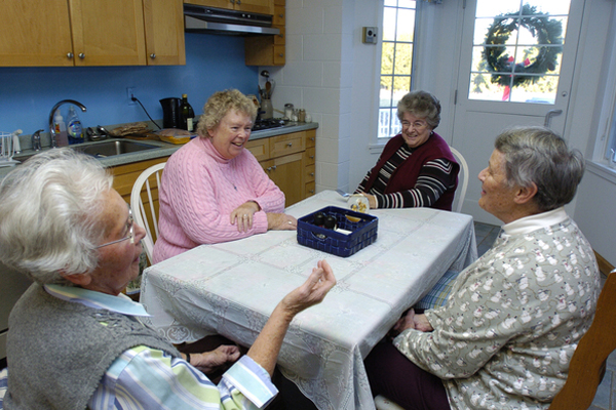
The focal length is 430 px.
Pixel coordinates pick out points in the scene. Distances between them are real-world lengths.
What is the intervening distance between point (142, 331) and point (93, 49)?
2219 mm

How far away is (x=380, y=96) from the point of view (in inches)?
156

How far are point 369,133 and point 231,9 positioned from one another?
1569 mm

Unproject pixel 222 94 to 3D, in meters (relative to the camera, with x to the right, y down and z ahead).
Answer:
(-0.37, -0.48, 1.89)

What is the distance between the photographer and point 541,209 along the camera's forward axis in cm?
114

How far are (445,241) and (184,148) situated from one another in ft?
3.70

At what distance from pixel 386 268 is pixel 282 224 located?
0.52 meters

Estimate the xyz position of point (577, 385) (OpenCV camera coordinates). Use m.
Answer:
(0.61, 0.41, 0.98)

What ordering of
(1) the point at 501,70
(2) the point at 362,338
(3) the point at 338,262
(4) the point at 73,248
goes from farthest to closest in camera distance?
(1) the point at 501,70 > (3) the point at 338,262 > (2) the point at 362,338 > (4) the point at 73,248

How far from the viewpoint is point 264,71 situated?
4.05 m

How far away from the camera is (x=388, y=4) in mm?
3764

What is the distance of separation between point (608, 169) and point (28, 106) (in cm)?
390

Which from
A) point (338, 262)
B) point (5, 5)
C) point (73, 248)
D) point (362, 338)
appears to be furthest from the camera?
point (5, 5)

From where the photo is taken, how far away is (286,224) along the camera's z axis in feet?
5.89

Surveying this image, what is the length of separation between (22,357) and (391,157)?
201cm

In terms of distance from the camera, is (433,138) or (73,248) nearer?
(73,248)

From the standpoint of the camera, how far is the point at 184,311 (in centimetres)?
138

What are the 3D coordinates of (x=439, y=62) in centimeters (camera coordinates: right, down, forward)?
(122, -132, 402)

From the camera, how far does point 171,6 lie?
2898 millimetres

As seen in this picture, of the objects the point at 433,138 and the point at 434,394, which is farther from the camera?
the point at 433,138

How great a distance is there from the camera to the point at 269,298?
4.06 ft

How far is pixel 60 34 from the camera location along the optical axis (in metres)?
2.36

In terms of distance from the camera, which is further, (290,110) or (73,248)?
(290,110)
